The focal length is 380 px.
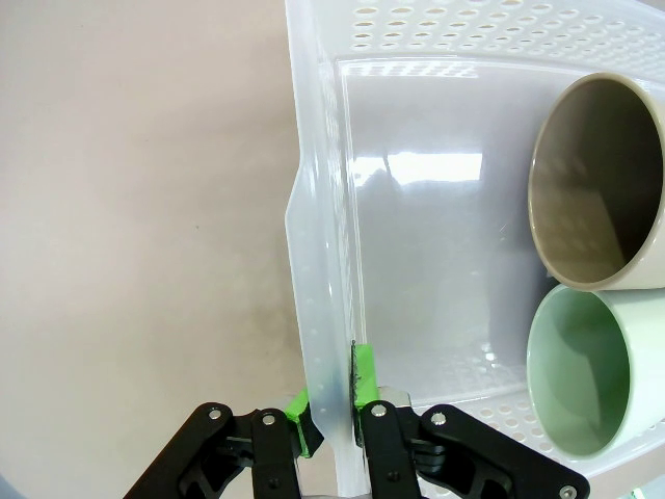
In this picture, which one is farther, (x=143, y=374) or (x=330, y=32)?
(x=143, y=374)

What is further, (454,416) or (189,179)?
(189,179)

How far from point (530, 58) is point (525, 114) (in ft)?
0.095

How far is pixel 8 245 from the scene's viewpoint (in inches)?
7.53

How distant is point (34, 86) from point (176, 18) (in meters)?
0.105

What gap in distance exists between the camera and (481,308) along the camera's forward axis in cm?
18.9

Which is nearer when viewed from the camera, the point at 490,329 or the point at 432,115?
the point at 432,115

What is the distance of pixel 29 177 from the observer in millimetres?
178

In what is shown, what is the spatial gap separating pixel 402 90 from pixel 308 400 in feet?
0.445

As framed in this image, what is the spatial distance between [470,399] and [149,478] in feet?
0.603

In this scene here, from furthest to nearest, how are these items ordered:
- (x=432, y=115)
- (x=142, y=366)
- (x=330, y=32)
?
(x=142, y=366) > (x=432, y=115) > (x=330, y=32)

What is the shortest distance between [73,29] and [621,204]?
320mm

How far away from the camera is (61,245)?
0.190 meters

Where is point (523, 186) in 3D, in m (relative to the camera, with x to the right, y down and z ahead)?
(0.096, -0.034, 0.171)

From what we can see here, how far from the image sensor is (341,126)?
165mm

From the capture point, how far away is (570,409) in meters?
0.157

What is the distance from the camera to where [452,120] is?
0.162m

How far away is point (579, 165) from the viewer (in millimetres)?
154

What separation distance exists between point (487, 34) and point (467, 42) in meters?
0.011

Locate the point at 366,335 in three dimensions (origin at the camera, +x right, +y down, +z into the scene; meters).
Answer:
(0.018, 0.042, 0.193)

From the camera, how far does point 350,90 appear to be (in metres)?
0.161

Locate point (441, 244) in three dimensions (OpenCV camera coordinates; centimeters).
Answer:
(5.3, -0.5, 18.0)

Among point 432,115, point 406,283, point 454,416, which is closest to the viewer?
point 454,416
